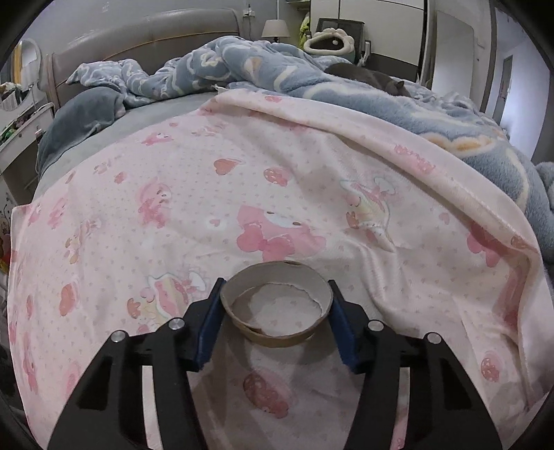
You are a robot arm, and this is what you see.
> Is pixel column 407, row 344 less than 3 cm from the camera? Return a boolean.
false
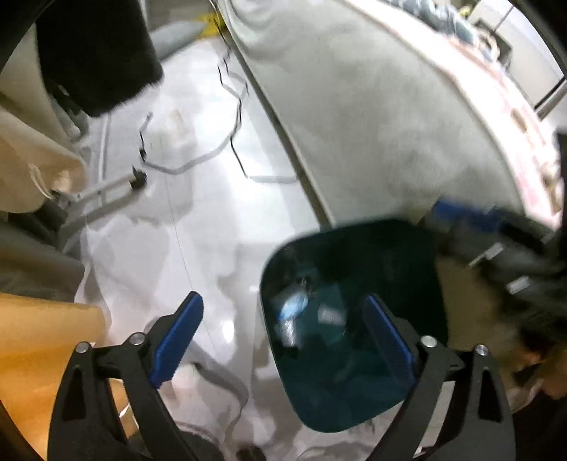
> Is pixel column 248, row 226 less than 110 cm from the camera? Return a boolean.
true
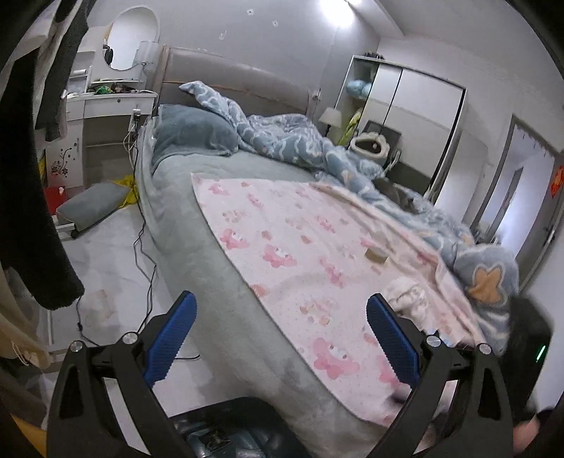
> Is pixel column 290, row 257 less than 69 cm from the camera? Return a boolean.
true
